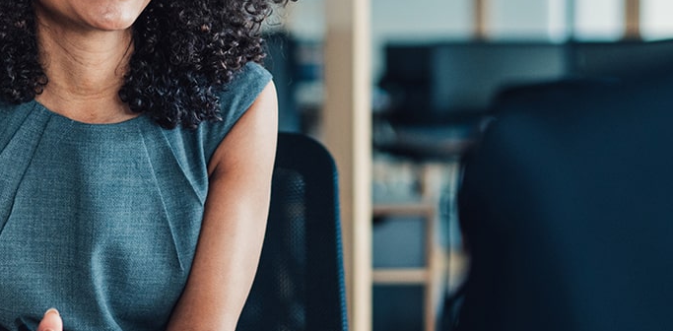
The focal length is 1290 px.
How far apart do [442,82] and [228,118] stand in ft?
13.3

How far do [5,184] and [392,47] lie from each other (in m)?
5.04

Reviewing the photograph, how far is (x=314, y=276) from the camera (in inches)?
70.6

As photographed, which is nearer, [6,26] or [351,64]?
[6,26]

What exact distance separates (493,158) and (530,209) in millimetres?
29

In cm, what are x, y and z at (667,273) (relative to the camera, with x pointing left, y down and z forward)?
(-14, 5, 57)

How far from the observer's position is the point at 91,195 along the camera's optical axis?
5.53 ft

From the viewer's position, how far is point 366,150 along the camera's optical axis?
296 centimetres

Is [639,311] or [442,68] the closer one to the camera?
[639,311]

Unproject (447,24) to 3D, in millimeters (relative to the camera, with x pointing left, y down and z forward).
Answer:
(-702, -902, 8371)

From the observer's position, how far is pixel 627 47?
127 inches

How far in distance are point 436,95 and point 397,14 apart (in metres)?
2.69

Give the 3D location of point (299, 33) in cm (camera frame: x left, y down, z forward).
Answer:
(22, -79, 777)

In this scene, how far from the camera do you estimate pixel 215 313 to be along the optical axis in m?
1.63

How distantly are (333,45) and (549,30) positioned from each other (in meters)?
5.43

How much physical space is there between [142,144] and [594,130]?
1.23 m

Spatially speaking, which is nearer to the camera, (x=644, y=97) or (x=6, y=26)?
(x=644, y=97)

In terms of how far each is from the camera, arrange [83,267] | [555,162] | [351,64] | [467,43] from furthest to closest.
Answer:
[467,43] → [351,64] → [83,267] → [555,162]

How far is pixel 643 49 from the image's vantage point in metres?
3.15

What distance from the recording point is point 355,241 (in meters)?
2.92

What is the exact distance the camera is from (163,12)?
1875mm

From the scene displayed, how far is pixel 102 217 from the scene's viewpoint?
1674 millimetres

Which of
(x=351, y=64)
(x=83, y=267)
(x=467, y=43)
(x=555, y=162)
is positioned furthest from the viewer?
(x=467, y=43)
